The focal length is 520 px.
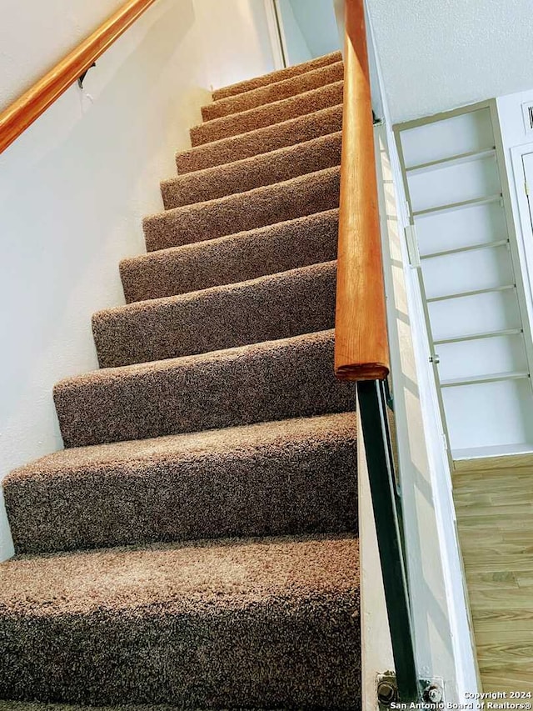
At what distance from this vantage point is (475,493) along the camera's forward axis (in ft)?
10.7

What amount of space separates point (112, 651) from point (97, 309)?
1207 mm

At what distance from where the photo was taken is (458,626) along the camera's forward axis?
3.36 ft

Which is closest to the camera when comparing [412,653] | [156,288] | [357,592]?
[412,653]

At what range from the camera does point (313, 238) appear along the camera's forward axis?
1833 mm

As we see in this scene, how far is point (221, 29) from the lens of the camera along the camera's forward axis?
3.84 metres

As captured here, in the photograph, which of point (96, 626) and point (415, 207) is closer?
point (96, 626)

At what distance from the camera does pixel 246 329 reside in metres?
1.71

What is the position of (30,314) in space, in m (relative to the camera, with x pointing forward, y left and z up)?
(1.55, 0.71, 0.12)

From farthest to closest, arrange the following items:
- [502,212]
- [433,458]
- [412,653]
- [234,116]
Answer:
[502,212]
[234,116]
[433,458]
[412,653]

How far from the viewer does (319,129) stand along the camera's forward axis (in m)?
2.42

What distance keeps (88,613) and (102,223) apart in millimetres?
1455

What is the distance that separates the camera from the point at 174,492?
1.26 metres

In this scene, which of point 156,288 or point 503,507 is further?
point 503,507

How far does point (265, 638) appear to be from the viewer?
938mm

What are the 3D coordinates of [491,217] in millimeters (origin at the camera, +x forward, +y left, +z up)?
(3627, -1574, 960)

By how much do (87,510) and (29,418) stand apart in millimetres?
349

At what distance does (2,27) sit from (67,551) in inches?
60.2

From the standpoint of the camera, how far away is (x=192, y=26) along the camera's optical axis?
331 cm

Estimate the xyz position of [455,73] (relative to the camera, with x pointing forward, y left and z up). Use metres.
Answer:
(3.07, -1.12, 1.66)

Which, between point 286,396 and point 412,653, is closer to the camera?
point 412,653

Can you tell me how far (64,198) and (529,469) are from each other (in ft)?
10.8

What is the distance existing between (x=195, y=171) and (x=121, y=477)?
1.85 m
